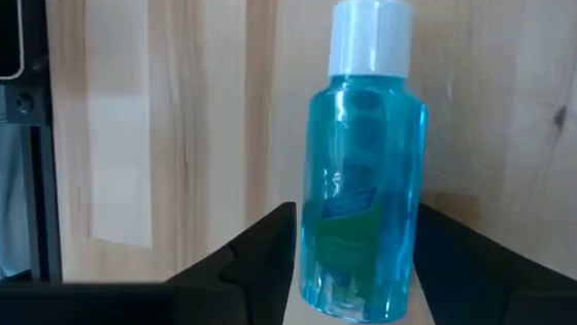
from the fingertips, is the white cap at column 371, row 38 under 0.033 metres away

no

